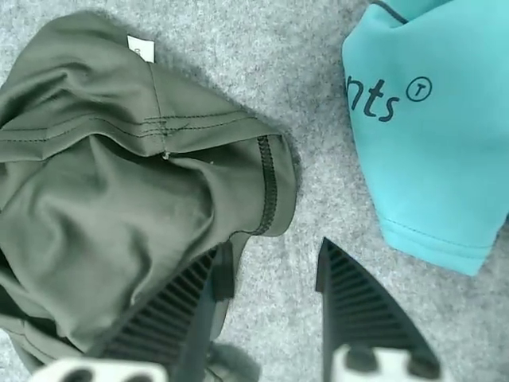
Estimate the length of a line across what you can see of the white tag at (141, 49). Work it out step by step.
True size ≈ 1.4 cm
Edge pixels: (128, 46), (154, 52)
Apparent size = √((154 − 128)² + (52 − 46)²) = 27 px
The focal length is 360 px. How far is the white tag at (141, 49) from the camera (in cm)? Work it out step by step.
Distance from the camera = focal length × true size / apparent size = 360 × 1.4 / 27 = 18.7 cm
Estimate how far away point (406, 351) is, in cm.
7.8
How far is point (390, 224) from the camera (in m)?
0.18
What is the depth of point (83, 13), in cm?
19.9
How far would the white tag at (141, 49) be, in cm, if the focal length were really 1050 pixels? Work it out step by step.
Distance from the camera = focal length × true size / apparent size = 1050 × 1.4 / 27 = 54.4 cm
